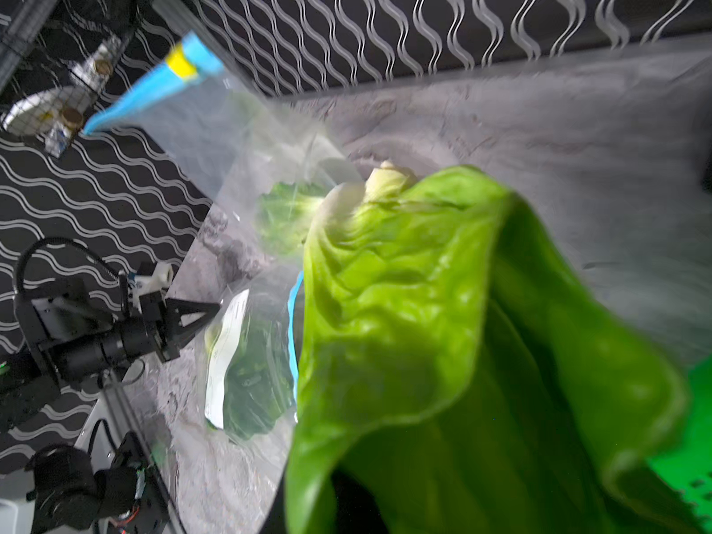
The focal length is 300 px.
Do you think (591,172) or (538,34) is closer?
(591,172)

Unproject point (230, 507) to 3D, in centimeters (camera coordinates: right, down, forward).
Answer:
(-16.6, 29.3, 38.0)

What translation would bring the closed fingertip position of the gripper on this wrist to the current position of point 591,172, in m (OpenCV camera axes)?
(0.238, -0.136, 0.221)

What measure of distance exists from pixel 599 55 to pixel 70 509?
84.2cm

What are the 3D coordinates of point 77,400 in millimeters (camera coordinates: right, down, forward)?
(-639, 285, 627)

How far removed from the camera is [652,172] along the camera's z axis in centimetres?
29.3

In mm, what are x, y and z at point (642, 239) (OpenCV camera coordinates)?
(242, -22, 280)

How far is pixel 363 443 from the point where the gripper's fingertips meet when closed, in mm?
13

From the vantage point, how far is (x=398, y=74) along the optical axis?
0.53 metres

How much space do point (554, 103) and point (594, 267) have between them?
0.621ft

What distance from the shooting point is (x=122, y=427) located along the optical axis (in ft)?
1.83

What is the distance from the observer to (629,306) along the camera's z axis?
0.27 meters

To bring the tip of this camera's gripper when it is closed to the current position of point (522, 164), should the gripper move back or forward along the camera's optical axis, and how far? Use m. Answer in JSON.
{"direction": "forward", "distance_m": 0.259}

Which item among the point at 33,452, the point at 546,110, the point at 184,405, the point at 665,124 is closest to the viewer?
the point at 665,124

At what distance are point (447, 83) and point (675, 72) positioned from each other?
0.768 ft

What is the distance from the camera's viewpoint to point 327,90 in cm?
61.3

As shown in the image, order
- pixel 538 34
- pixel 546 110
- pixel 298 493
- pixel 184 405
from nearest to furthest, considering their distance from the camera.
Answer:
pixel 298 493, pixel 546 110, pixel 538 34, pixel 184 405

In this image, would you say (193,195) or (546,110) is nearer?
(546,110)

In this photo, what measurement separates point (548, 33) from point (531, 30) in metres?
0.02

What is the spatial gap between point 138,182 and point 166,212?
0.08 m

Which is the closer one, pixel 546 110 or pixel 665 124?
pixel 665 124

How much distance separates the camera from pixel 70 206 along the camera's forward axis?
53.8cm

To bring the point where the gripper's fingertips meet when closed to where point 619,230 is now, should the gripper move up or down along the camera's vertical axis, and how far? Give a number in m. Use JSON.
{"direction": "up", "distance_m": 0.080}

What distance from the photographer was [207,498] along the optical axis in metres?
0.40

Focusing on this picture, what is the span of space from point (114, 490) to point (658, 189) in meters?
0.75

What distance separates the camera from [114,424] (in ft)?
1.89

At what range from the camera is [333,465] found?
7.3 cm
